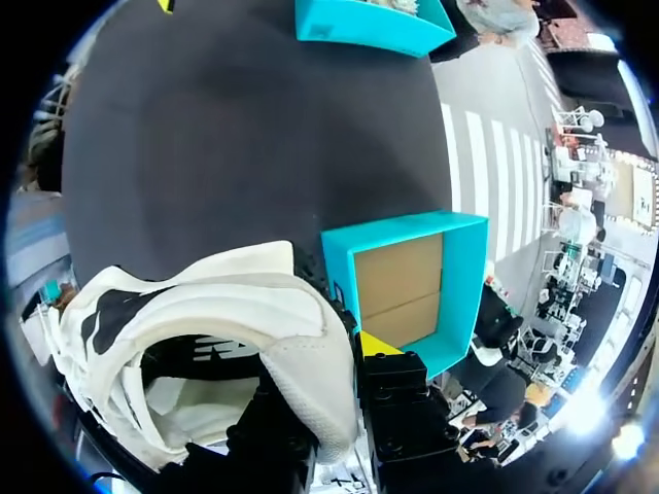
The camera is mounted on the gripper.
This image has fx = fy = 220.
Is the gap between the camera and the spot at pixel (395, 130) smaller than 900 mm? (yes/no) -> yes
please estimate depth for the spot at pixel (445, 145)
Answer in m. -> 0.436 m
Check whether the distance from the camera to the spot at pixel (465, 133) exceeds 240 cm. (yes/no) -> no
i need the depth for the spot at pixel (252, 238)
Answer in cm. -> 35.7 cm
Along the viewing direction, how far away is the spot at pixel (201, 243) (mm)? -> 325 mm
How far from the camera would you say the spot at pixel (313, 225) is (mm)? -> 388 mm
